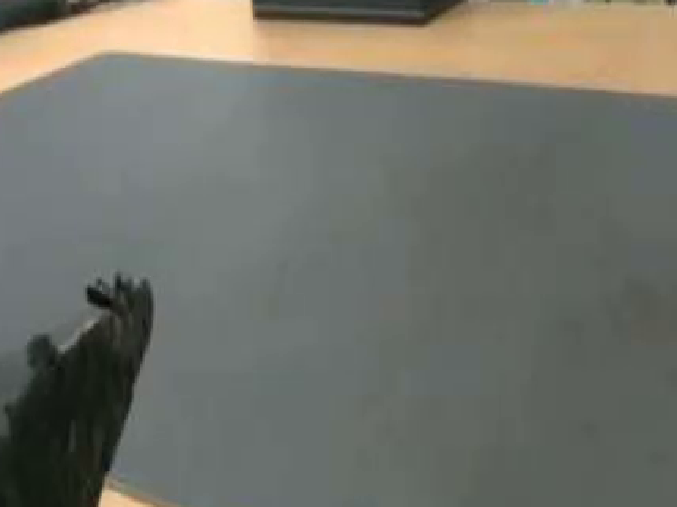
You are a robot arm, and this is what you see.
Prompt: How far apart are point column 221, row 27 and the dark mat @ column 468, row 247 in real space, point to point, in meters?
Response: 0.540

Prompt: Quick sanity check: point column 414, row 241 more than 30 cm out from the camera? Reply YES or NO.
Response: YES

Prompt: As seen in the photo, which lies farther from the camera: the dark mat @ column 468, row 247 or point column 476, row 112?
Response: point column 476, row 112

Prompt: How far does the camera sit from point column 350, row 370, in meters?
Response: 0.300

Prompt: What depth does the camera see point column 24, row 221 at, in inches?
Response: 18.3

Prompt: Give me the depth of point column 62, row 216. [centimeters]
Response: 46.2

